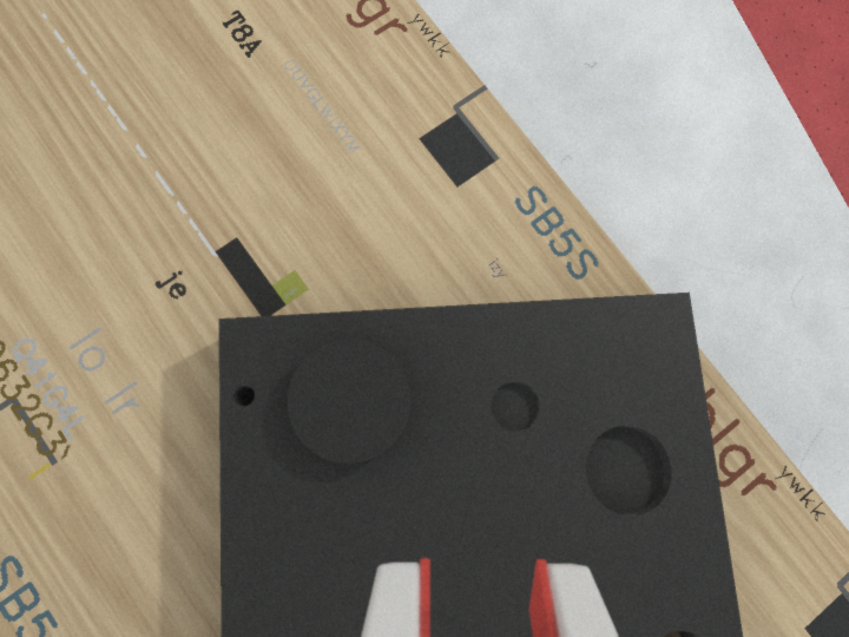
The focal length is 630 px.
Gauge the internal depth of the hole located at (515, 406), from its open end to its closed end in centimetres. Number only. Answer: 0.4
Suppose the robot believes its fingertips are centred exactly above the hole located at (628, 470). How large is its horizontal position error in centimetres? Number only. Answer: 7.2
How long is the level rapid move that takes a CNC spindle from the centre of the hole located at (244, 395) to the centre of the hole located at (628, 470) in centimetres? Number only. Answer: 14.0
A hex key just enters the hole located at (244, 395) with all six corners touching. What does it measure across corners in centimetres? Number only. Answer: 0.7
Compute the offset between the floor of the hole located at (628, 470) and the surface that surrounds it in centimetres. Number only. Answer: 0.7
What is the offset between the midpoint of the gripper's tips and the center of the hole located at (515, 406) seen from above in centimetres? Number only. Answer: 4.9
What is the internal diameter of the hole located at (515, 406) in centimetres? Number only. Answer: 1.8
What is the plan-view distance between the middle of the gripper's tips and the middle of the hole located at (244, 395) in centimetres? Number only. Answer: 8.0
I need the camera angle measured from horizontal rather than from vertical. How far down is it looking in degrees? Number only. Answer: 78
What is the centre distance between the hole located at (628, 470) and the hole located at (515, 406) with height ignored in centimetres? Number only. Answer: 4.6
